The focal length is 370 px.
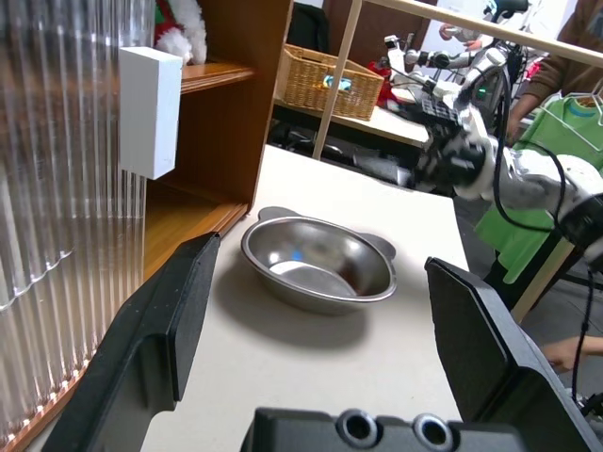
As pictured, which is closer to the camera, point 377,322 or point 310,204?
point 377,322

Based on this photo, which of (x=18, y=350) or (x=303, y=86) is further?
(x=303, y=86)

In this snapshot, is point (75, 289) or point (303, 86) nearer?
point (75, 289)

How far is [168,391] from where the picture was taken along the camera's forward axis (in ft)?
0.247

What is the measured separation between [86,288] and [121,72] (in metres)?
0.105

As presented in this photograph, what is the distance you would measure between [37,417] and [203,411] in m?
0.088

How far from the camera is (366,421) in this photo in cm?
6.0

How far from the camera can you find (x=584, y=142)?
887 mm

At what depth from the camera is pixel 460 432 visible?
6.1 cm

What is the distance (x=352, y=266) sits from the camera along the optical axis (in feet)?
1.269

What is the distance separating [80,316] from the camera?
0.188 m

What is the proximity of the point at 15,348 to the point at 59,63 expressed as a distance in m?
0.116

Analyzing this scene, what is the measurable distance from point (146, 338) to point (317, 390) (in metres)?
0.226

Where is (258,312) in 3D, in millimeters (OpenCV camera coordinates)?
(-36, 73, 320)

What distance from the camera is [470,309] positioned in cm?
8.6

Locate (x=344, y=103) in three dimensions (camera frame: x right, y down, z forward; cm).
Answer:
(13.6, -38.6, 114.8)

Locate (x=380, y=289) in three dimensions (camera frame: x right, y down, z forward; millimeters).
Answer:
(73, 57, 342)

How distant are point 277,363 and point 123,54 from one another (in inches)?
8.75

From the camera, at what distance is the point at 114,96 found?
0.159m

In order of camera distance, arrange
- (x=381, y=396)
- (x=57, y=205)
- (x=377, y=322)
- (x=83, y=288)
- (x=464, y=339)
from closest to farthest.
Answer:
(x=464, y=339) < (x=57, y=205) < (x=83, y=288) < (x=381, y=396) < (x=377, y=322)

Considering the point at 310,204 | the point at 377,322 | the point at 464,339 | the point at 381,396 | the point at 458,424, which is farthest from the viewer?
the point at 310,204

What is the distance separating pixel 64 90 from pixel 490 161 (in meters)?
0.384

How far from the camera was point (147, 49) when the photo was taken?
162 mm
